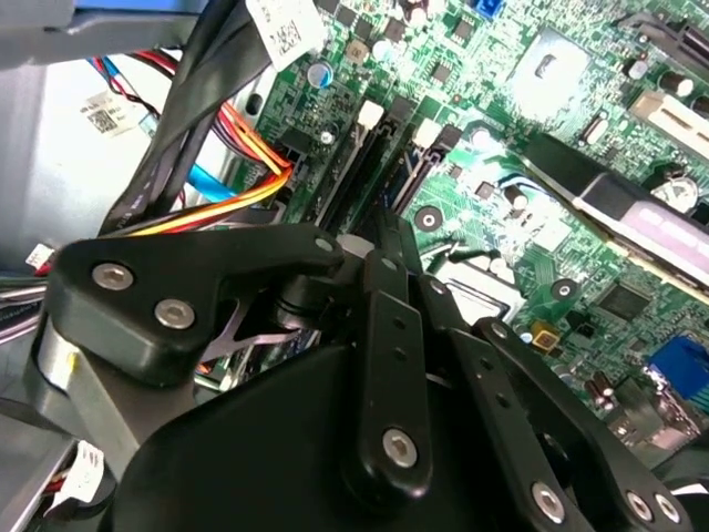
Pixel x=391, y=88 appears at a camera distance of 16.2cm.
Pixel x=682, y=73 is at a depth of 15.6cm.
Pixel x=645, y=106 is at a depth of 15.7cm.
